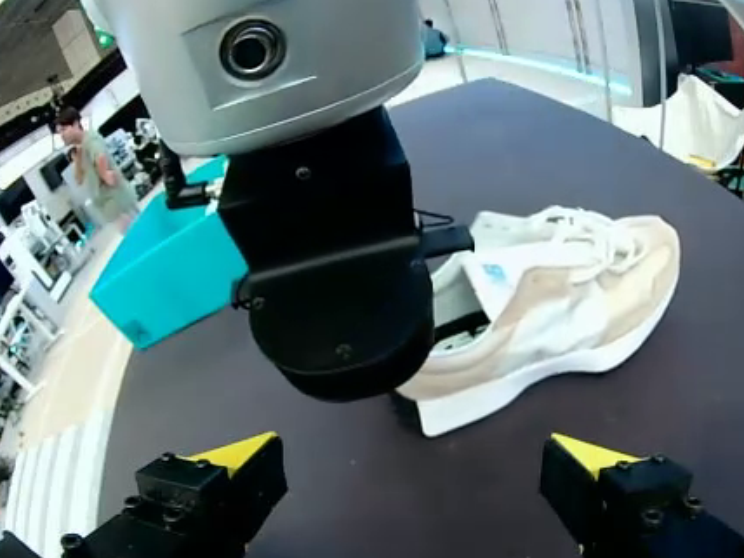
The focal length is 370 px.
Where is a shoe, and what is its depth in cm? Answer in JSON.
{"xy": [558, 310], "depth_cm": 23.5}
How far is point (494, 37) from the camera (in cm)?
415.9
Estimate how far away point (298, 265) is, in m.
0.13
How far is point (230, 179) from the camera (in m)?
0.11
